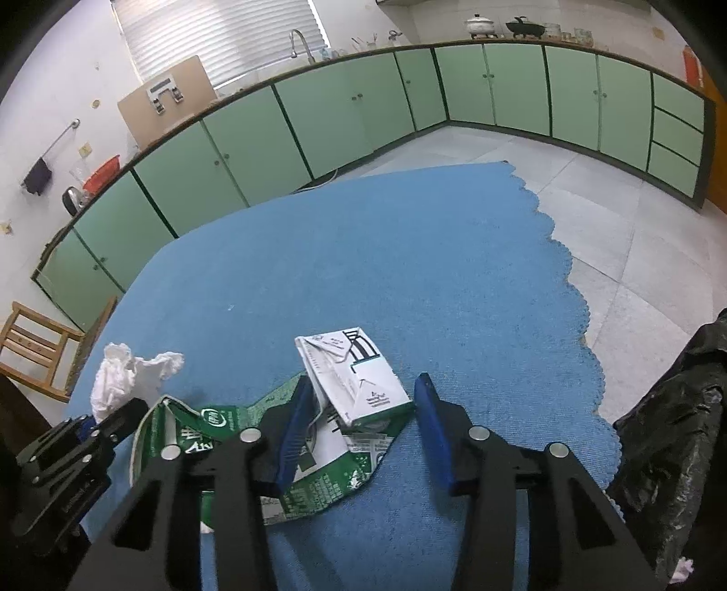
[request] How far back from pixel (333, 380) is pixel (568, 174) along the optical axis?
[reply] 963 mm
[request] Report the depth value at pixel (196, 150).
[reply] 1084 mm
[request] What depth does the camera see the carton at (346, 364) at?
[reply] 117 mm
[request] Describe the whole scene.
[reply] Black gripper fingers reach over a crushed green and white carton lying on a table with a blue, scalloped-edged covering. A crumpled white tissue is on the left and black plastic is on the right. Behind the table is a kitchen with a tiled floor, a long run of cabinets, a window with blinds and pots on the counter.
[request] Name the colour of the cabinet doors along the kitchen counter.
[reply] The cabinet doors are pale green.
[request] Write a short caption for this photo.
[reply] Robot gripper above a crumpled carton in a kitchen
